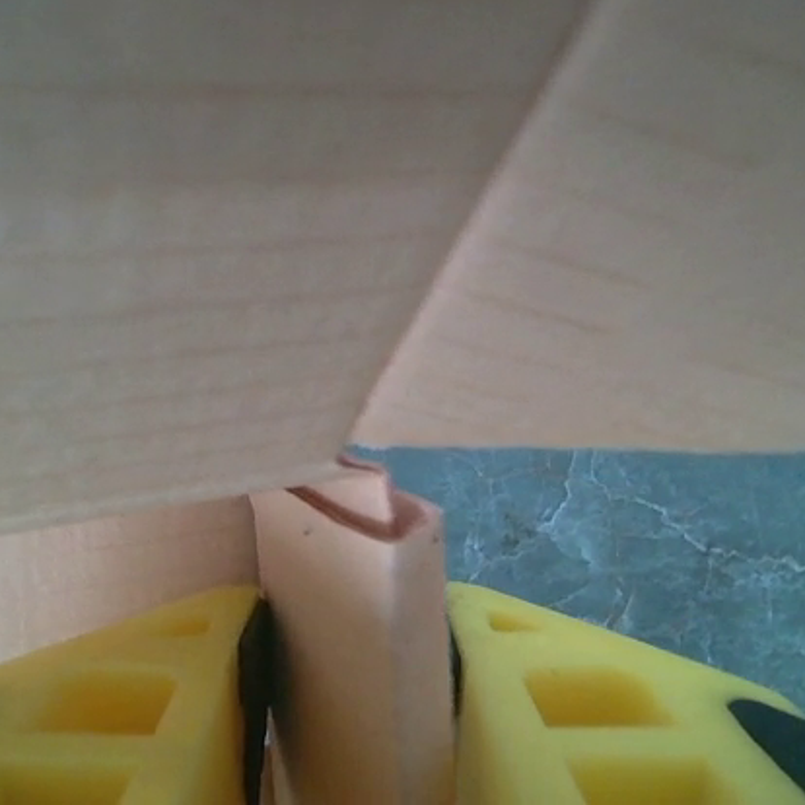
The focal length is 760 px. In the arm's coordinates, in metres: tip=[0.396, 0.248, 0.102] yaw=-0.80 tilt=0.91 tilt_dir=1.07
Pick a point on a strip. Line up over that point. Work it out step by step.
Strip: at (352, 619)
Spot straight below the gripper: (353, 617)
Gap right in the picture ~ 0.008 m
Gap up in the picture ~ -0.001 m
Picture right, in the arm's axes = (cos(yaw), sin(yaw)) = (cos(-0.80), sin(-0.80)) = (0.697, -0.717)
Picture up, in the arm's axes = (-sin(yaw), cos(yaw)) = (0.717, 0.697)
Move = gap right * picture right + gap up * picture up = 0.008 * (0.697, -0.717) + (-0.001) * (0.717, 0.697) = (0.005, -0.006) m
Target = tip + move = (0.396, 0.248) + (0.005, -0.006) = (0.401, 0.242) m
Distance to move = sqrt(0.005**2 + (-0.006)**2) = 0.008 m
Lined up before the move (within 0.02 m)? 0.008 < 0.02, so yes
